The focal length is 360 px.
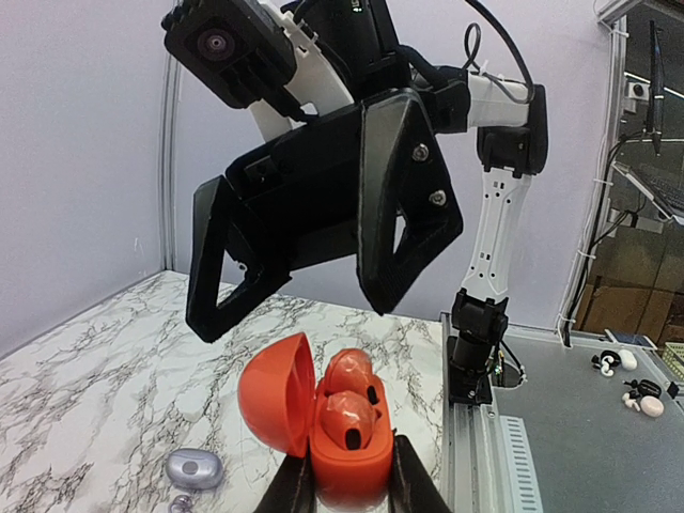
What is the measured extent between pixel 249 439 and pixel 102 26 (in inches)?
32.07

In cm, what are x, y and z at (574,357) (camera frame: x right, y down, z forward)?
(46.7, 19.4, 63.0)

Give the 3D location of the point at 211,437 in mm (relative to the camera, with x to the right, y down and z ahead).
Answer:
(-169, 213, 386)

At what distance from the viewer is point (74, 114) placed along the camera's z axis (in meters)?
0.53

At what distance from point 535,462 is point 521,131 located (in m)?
0.43

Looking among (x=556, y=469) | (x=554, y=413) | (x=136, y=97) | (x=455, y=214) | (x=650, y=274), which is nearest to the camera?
(x=455, y=214)

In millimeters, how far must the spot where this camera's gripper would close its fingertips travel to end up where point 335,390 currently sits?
19

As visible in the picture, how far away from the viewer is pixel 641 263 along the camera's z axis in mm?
2066

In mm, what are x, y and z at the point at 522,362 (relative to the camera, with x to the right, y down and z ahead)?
(328, 187, 613)

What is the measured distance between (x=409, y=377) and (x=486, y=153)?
35.8 cm

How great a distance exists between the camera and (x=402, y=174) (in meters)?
0.12

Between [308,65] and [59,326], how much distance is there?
70.1 centimetres

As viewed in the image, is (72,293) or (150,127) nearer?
(72,293)

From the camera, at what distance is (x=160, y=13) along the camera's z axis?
0.66 meters

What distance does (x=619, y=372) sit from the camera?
1.875 ft

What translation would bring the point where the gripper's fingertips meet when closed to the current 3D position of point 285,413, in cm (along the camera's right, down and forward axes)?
(-1.5, -2.0, -1.8)

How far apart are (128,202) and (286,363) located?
0.84 m

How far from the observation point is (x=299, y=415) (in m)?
0.08

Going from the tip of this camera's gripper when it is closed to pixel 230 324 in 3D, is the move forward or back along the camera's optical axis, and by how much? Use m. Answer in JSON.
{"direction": "forward", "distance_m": 0.055}

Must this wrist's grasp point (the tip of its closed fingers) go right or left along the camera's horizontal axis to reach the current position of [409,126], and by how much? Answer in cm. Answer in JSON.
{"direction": "right", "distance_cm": 2.1}

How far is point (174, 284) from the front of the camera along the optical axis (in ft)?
2.60

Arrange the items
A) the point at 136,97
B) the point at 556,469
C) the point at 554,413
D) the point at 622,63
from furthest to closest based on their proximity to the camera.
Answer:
the point at 136,97 > the point at 622,63 > the point at 554,413 > the point at 556,469

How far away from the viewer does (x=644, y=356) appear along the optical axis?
625mm

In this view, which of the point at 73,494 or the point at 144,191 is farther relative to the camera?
the point at 144,191

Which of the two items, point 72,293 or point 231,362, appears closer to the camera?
point 231,362

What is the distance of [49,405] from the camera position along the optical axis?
35.7 centimetres

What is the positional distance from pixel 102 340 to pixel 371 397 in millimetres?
631
